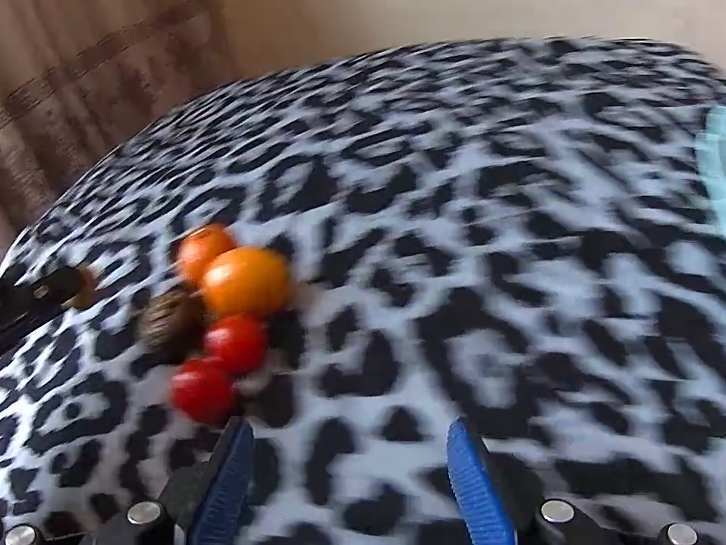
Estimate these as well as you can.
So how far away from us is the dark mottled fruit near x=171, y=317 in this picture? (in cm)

22.2

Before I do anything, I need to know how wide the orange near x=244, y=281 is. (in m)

0.049

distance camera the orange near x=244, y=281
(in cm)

21.3

